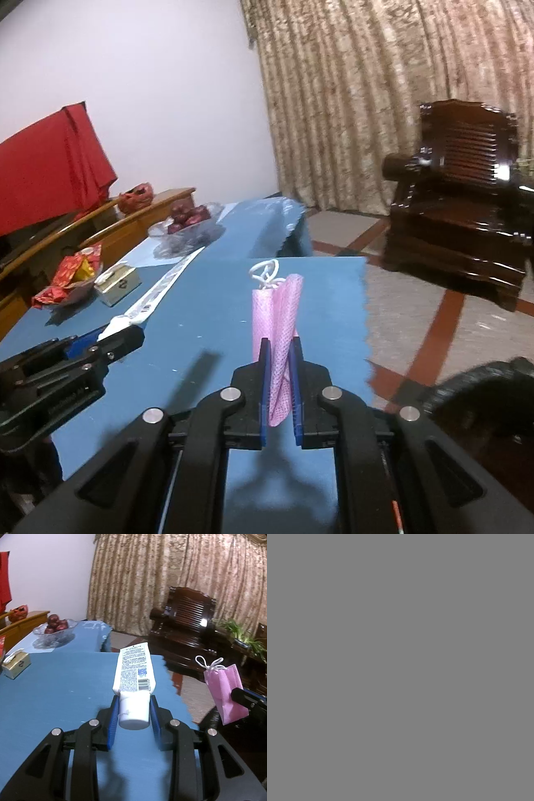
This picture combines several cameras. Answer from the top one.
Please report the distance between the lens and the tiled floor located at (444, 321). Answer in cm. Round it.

89 cm

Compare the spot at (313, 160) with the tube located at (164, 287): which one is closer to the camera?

the tube located at (164, 287)

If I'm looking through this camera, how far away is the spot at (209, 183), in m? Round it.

2.08 m

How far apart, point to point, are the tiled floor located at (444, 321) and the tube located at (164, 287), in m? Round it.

1.12 m

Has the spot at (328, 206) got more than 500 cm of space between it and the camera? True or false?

false

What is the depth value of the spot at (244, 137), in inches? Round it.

87 in

